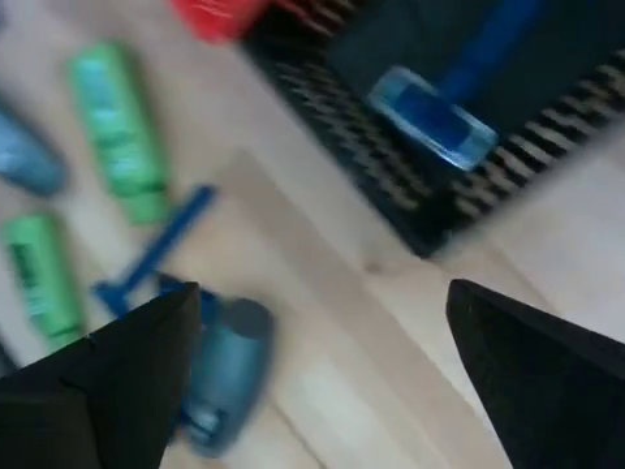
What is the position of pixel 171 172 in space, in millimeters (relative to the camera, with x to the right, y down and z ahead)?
(-82, -36, 241)

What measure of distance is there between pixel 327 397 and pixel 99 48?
0.734ft

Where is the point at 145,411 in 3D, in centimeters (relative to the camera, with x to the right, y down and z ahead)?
(-3.1, 3.2, 7.6)

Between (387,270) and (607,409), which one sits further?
(387,270)

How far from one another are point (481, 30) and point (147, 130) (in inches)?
6.59

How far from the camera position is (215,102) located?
22.3 centimetres

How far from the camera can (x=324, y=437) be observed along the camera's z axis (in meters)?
0.242

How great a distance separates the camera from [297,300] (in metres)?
0.230

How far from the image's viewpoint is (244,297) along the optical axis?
24.2 cm

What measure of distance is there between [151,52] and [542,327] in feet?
0.760

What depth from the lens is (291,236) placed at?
224mm

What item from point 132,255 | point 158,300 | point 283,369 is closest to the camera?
point 158,300

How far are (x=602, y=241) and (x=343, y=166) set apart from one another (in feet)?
0.367

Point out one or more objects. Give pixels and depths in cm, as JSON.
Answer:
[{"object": "blue stick", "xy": [439, 111], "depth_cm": 17.4}, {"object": "black basket", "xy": [401, 196], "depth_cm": 15.9}]

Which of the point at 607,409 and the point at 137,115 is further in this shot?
the point at 137,115

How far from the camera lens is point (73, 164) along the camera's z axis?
10.57 inches

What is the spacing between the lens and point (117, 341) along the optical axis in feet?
0.234

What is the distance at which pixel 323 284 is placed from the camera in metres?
0.223
